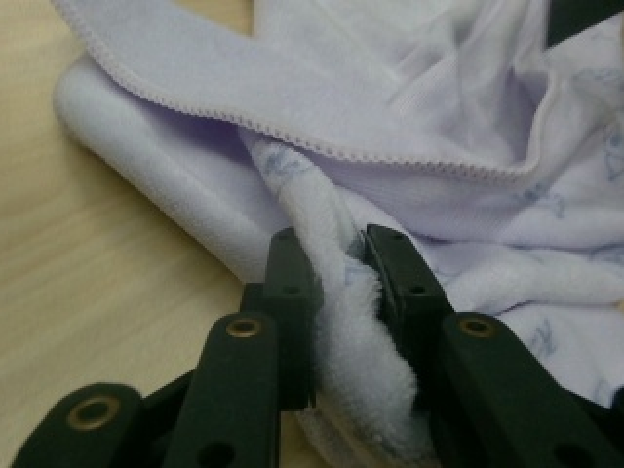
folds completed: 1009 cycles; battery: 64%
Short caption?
Gripper pinching pale fabric
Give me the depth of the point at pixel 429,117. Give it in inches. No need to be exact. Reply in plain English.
Roughly 7 inches.
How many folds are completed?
1009 fold cycles have been completed.
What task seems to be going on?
The gripper seems to be grasping a piece of soft cloth, perhaps to move or fold it.
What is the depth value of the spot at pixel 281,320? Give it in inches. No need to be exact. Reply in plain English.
I'd estimate 3 inches.
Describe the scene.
A black two-fingered gripper holds a bunched fold of soft, whitish fabric. More of the pale cloth, with stitched edges and faint blue prints, lies crumpled around it. Underneath is a light wood-look surface.
